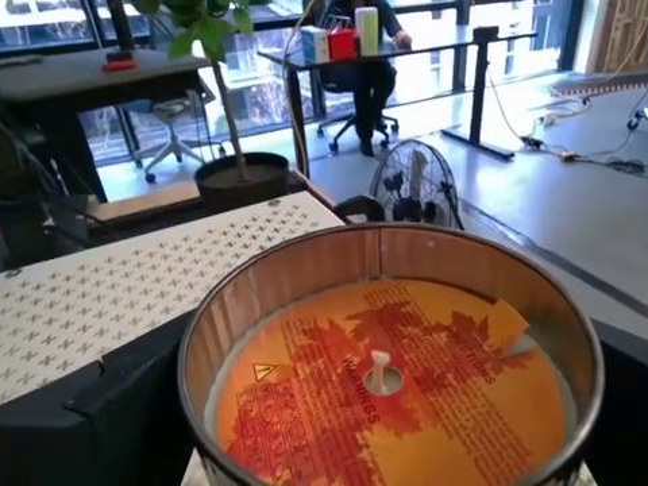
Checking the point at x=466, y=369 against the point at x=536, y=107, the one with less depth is the point at x=466, y=369.
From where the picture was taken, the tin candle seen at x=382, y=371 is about 0.10 m away.
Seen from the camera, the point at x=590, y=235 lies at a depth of 2.05 m.
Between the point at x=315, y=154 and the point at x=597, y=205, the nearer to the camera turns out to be the point at x=597, y=205.
